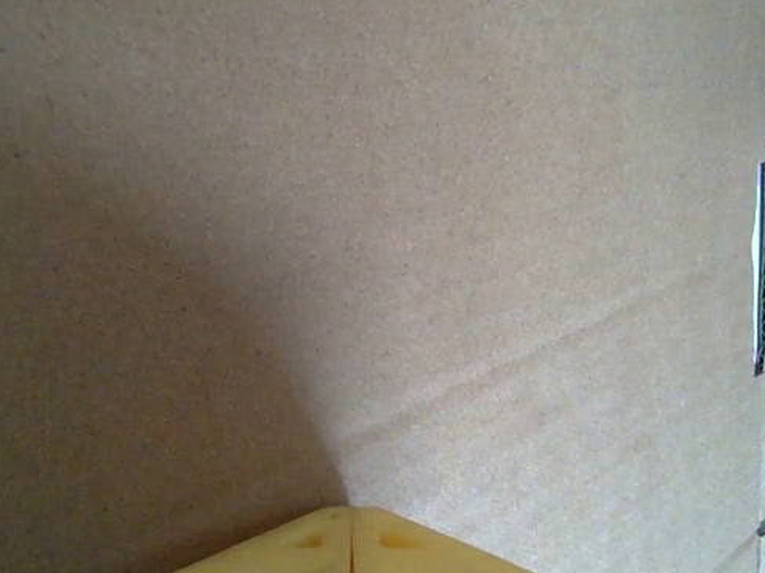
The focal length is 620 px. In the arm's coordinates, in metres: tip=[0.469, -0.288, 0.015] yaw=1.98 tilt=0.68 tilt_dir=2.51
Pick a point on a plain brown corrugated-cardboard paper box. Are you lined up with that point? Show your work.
Plain brown corrugated-cardboard paper box: pixel (239, 236)
Going straight down, the gripper lands at: (330, 529)
Error right in the picture ≈ -0.015 m
Error up in the picture ≈ 0.046 m
Picture right, in the arm's axes = (cos(yaw), sin(yaw)) = (cos(1.98), sin(1.98)) = (-0.398, 0.917)
Picture up, in the arm's axes = (-sin(yaw), cos(yaw)) = (-0.917, -0.398)
Move = error right × picture right + error up × picture up = -0.015 × (-0.398, 0.917) + 0.046 × (-0.917, -0.398) = (-0.036, -0.032) m
New position = tip + move = (0.469, -0.288) + (-0.036, -0.032) = (0.433, -0.320) m
Length of the move = √((-0.036)² + (-0.032)²) = 0.048 m
Lined up (within 0.02 m)? 0.048 ≥ 0.02, so no
